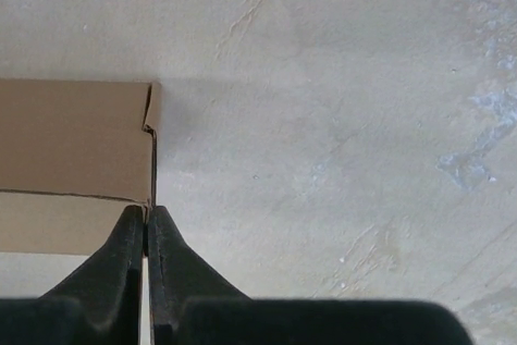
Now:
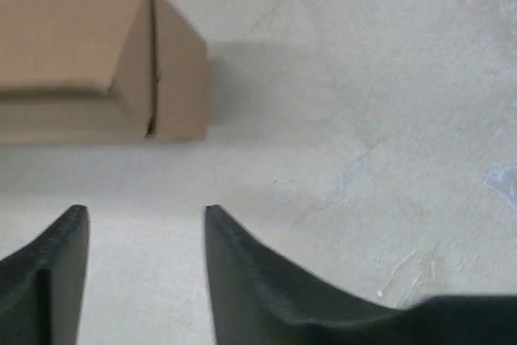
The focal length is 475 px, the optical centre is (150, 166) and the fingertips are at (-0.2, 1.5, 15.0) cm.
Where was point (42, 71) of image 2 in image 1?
[71, 186]
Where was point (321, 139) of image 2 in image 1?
[297, 137]
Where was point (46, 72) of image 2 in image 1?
[74, 188]
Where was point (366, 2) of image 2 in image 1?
[346, 3]
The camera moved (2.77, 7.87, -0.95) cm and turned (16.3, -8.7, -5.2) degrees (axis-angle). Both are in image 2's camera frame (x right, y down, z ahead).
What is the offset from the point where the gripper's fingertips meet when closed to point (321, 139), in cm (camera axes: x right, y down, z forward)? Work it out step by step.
In image 1: (297, 137)
Lens distortion: small
Without the rotation = (297, 137) rotated by (-16.3, 8.7, 5.2) degrees = (382, 295)
Shift in y = 295 - 139 = 156 px
Pixels from centre = 295 - 166 = 129 px
Depth = (focal length * move down - pixels from centre * move ahead) / shift = (475 * 7.87 - 129 * (-0.95)) / 156 = (3738.25 - (-122.55)) / 156 = 3860.8 / 156 = 24.7 cm
Right of the camera = (x - centre x) * depth / focal length = (321 - 150) * 24.7 / 475 = 8.9 cm
Down from the camera = (y - centre y) * depth / focal length = (139 - 166) * 24.7 / 475 = -1.4 cm
From the fingertips = (right, down, depth) - fingertips = (8.9, -1.4, 24.7) - (-0.2, 1.5, 15.0) = (9.1, -2.9, 9.7) cm
If I closed now, would that point be between the fingertips? no
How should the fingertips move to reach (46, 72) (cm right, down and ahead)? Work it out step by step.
In image 1: (74, 188)
Lens distortion: small
Without the rotation = (74, 188) rotated by (-16.3, 8.7, 5.2) degrees = (137, 324)
Shift in y = 324 - 72 = 252 px
Pixels from centre = 324 - 166 = 158 px
Depth = (focal length * move down - pixels from centre * move ahead) / shift = (475 * 7.87 - 158 * (-0.95)) / 252 = (3738.25 - (-150.1)) / 252 = 3888.35 / 252 = 15.4 cm
Right of the camera = (x - centre x) * depth / focal length = (46 - 150) * 15.4 / 475 = -3.4 cm
Down from the camera = (y - centre y) * depth / focal length = (72 - 166) * 15.4 / 475 = -3.0 cm
From the fingertips = (right, down, depth) - fingertips = (-3.4, -3.0, 15.4) - (-0.2, 1.5, 15.0) = (-3.2, -4.5, 0.4) cm
If I closed now, would that point be between the fingertips? no
